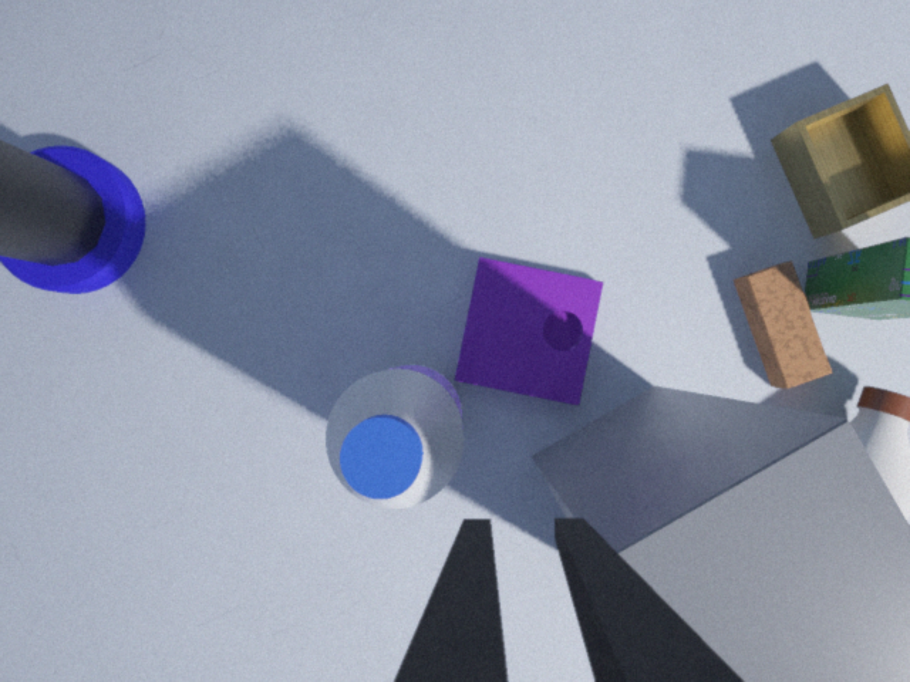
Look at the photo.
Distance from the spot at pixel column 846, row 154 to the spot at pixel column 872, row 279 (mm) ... 112
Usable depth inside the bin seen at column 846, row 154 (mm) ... 29
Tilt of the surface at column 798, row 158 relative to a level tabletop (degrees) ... 90
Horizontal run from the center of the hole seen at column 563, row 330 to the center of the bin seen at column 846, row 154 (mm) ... 202
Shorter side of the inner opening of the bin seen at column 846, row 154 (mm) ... 51
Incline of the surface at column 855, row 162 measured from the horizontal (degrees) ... 0
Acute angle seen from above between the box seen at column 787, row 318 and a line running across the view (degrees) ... 71
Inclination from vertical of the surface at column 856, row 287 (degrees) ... 0
